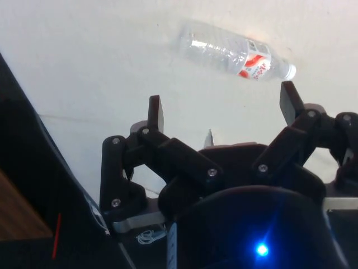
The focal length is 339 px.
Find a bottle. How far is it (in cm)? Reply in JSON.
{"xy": [233, 51], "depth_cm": 58.8}
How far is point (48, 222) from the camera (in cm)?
126.1
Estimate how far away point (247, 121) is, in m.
0.81
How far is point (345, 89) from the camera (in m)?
0.76
